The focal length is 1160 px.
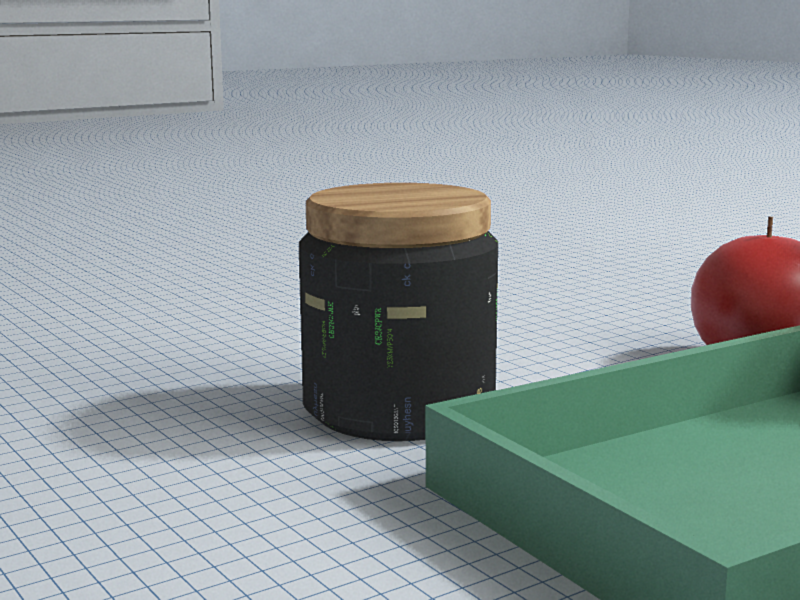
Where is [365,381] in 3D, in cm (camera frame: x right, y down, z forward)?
(-1.4, 3.3, 47.5)

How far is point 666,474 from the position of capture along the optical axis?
44.2 centimetres

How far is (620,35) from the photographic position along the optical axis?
3.825 m

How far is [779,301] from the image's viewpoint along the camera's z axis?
1.772 ft

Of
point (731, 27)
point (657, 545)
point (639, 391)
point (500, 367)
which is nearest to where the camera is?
point (657, 545)

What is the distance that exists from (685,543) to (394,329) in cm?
17.6

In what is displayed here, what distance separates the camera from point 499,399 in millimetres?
442

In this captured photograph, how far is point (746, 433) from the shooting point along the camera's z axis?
0.484 metres

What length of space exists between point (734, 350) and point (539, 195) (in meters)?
0.598

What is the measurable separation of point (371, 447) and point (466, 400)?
6.1 cm

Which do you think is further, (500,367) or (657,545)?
(500,367)

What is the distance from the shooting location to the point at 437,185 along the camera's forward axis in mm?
524

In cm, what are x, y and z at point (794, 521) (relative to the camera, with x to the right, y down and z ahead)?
(13.7, 7.7, 40.2)

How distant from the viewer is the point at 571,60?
3.485 metres

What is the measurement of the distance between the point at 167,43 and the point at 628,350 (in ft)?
4.658

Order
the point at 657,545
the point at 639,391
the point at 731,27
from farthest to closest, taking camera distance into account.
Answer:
the point at 731,27, the point at 639,391, the point at 657,545

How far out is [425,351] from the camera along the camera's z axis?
1.544 feet

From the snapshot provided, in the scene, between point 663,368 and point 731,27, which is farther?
point 731,27

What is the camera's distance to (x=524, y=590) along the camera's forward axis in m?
0.362

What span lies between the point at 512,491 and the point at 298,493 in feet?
0.291

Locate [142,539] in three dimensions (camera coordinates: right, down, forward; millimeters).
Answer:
(-89, 83, 398)

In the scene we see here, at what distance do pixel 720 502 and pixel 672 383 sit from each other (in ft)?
0.267
